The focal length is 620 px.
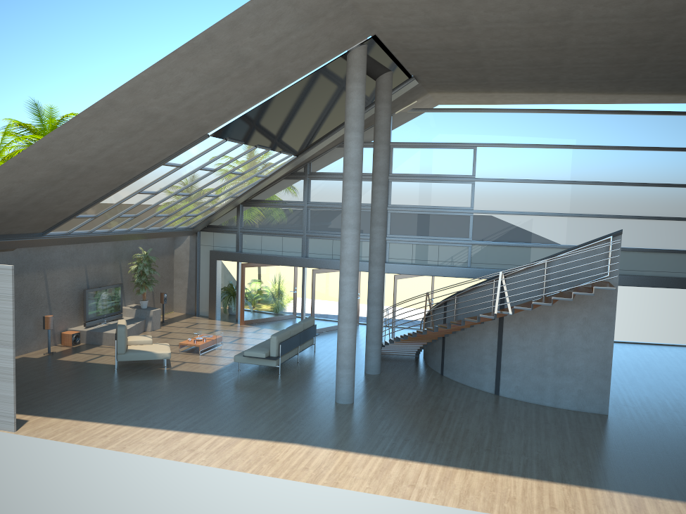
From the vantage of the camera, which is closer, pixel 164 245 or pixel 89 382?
pixel 89 382

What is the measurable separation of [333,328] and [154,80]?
1141 centimetres

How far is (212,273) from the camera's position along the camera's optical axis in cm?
2041

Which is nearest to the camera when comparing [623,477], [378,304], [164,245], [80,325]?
[623,477]

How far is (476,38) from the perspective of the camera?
38.5 feet

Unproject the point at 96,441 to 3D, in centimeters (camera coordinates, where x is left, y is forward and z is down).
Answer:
(394, 1000, 297)

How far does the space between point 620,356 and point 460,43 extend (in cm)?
1011

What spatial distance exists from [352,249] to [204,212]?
328 inches

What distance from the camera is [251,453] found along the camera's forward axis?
9723mm

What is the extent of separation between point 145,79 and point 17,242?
6.22 meters

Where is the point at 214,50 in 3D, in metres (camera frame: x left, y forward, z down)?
(1.93, 9.42, -3.11)

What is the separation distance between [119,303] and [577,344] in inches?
495

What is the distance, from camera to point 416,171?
17.9 m

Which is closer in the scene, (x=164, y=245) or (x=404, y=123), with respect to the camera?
(x=404, y=123)

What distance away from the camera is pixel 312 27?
10.2 metres

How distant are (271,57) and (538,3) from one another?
435 cm

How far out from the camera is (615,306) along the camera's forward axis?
11991mm

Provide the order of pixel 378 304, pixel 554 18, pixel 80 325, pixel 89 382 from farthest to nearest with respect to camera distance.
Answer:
pixel 80 325 → pixel 378 304 → pixel 89 382 → pixel 554 18

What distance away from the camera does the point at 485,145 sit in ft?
57.0

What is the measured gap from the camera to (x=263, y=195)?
1970 centimetres

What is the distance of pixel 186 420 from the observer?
1109 cm

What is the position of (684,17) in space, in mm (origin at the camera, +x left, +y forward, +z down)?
(-5498, 10029, -3856)
